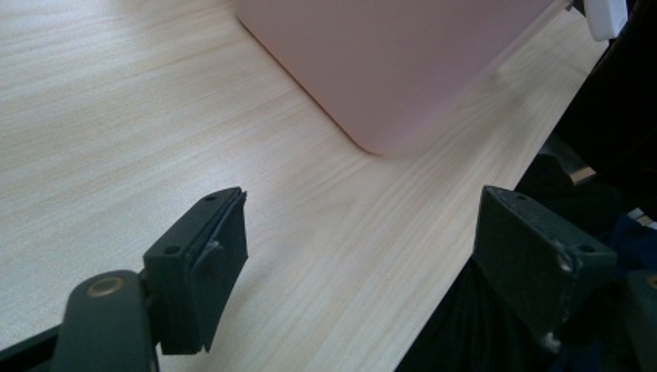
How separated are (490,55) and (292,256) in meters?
0.13

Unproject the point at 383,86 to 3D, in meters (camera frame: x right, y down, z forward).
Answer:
(0.029, -0.051, 0.174)

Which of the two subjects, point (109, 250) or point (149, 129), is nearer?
point (109, 250)

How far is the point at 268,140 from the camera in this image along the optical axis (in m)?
0.18

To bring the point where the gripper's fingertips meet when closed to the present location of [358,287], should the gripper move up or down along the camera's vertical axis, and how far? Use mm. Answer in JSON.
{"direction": "down", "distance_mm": 43}

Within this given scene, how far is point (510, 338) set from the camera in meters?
0.26

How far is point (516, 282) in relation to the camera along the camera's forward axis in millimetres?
82

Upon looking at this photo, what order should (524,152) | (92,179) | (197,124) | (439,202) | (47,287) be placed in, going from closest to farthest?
(47,287)
(92,179)
(197,124)
(439,202)
(524,152)

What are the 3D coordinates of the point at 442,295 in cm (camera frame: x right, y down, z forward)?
(6.2, 5.9, 17.8)

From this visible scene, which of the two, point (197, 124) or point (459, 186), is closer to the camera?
point (197, 124)

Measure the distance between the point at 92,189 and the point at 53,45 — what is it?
0.266 ft

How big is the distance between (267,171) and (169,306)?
4.37 inches

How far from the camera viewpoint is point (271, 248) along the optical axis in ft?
0.51

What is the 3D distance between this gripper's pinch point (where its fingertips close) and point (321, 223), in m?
0.06

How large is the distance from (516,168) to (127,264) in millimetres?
262

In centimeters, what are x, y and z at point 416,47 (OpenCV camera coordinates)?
(4.1, -6.3, 15.3)

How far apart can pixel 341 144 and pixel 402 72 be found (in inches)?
2.22

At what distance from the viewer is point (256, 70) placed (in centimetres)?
20.3

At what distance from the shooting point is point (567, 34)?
441mm

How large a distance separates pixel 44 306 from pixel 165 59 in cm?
12.9

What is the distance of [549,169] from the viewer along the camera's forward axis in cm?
37.2

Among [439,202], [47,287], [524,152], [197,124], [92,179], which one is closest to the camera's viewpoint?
[47,287]

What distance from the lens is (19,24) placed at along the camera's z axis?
159mm

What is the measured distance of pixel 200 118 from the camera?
0.17 meters

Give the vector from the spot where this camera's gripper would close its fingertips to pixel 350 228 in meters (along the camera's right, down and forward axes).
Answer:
(0.002, 0.016, 0.064)

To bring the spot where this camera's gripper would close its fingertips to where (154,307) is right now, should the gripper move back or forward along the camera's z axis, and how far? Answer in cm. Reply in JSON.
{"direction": "back", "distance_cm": 4.6}
